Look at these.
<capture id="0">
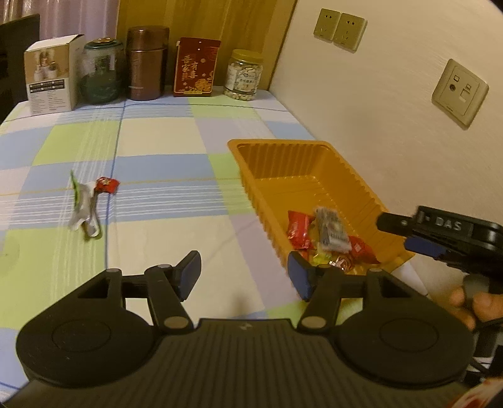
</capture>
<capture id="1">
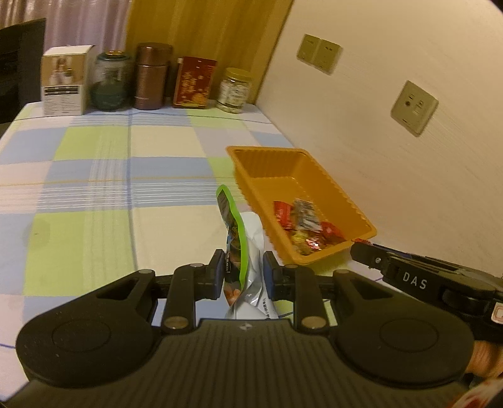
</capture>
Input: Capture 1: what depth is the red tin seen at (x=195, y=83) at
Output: 0.629 m.
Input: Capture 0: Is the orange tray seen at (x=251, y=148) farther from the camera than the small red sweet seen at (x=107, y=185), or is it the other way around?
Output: The orange tray.
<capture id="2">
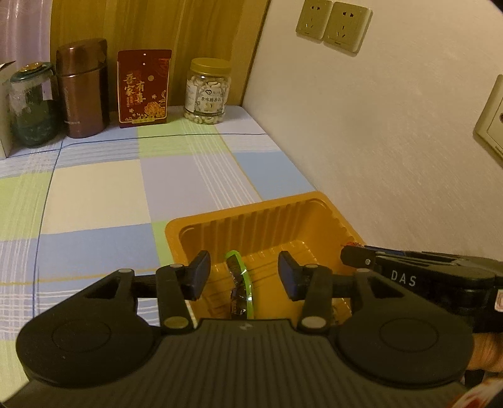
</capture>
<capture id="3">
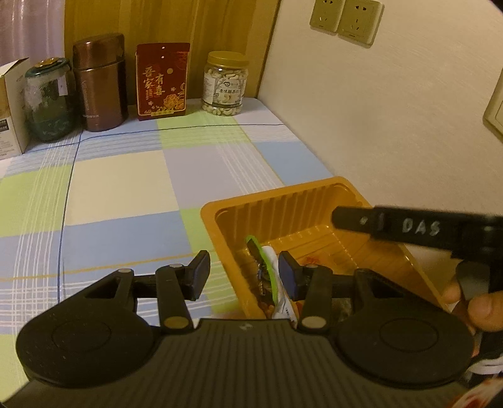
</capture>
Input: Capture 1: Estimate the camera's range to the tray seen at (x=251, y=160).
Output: 0.482 m.
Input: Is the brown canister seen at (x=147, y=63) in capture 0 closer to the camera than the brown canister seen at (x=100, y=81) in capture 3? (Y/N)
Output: N.
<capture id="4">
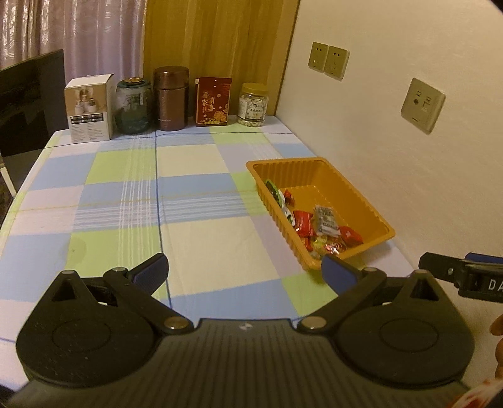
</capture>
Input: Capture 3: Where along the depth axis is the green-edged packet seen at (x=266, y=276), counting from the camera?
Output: 0.225 m.
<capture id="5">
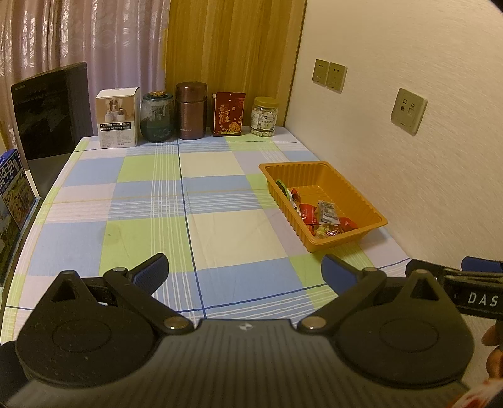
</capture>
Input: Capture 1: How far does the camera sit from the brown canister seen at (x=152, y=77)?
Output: 0.557 m.
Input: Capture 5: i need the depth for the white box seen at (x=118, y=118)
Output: 0.640 m.
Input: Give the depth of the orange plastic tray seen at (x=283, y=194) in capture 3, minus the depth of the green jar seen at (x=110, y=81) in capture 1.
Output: -0.241 m.
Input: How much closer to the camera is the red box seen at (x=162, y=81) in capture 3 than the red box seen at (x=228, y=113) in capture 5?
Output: 0.384 m.
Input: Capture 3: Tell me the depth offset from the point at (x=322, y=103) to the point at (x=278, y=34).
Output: 0.063 m.
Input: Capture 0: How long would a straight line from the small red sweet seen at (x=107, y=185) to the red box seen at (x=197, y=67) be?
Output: 0.396 m.
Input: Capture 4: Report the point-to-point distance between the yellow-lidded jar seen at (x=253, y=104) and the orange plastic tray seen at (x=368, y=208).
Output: 0.499 m.
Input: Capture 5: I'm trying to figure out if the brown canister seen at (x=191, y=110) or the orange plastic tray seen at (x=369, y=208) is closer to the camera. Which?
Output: The orange plastic tray.
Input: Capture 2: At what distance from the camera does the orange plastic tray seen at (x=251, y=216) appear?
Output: 0.259 m.
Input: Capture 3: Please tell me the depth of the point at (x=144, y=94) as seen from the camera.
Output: 0.409 m.
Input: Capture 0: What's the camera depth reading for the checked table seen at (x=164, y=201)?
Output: 0.328 m.
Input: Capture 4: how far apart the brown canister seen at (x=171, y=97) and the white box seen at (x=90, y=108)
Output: 0.248 m.
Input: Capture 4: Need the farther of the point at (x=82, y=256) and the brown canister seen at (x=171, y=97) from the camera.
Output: The brown canister seen at (x=171, y=97).
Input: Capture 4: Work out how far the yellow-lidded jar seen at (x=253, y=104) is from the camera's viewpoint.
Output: 0.729 m.
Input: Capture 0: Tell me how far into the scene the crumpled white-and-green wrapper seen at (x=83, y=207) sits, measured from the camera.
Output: 0.258 m.
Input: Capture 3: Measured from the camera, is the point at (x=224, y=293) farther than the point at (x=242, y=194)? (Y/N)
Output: N.
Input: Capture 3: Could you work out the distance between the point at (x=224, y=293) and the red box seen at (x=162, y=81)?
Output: 0.401 m.
